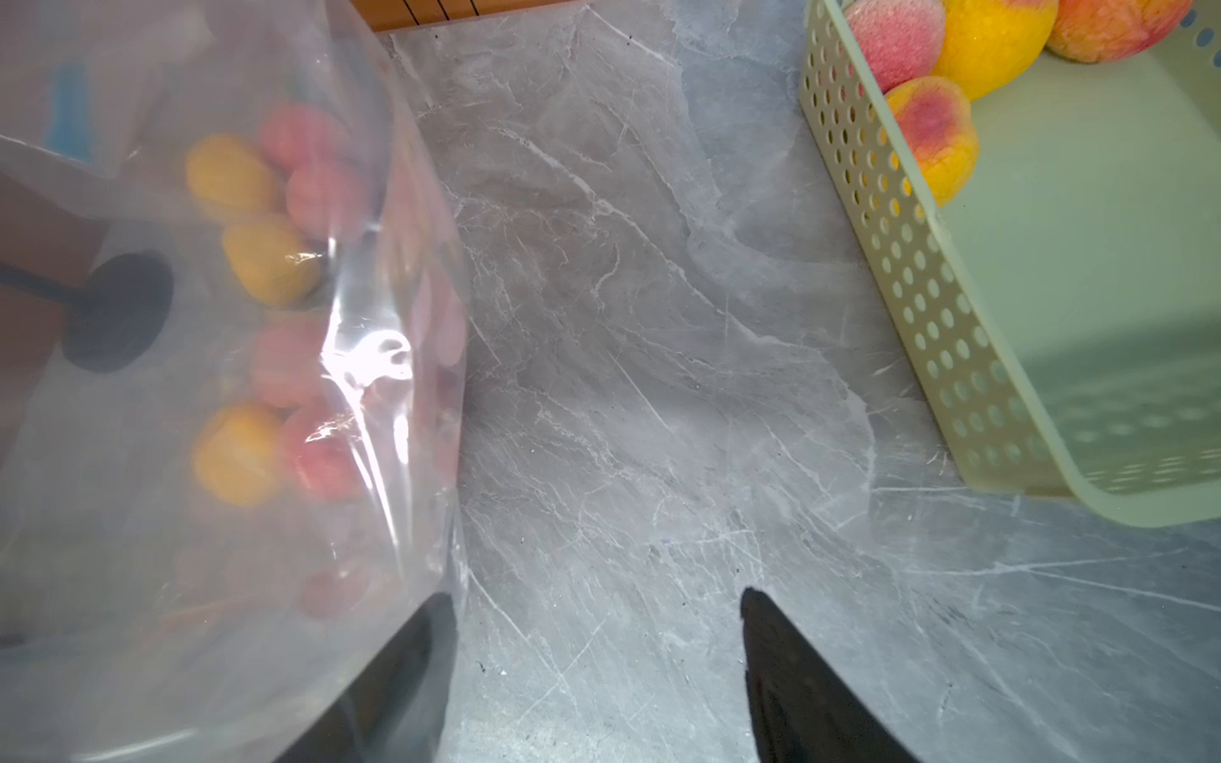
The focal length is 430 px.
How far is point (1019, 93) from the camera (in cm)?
27.0
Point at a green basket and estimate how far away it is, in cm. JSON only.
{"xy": [1053, 308], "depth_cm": 23.6}
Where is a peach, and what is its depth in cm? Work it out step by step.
Pixel: (930, 104)
Endpoints: (916, 78), (967, 181)
Span in pixels = √((967 − 916)² + (181 − 78)²) = 115 px
Real span ≈ 5.7 cm
Depth = focal length × real span ÷ span in pixels = 430 × 5.7 ÷ 115 = 21.3 cm
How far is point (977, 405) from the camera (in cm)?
19.4
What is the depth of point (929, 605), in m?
0.22
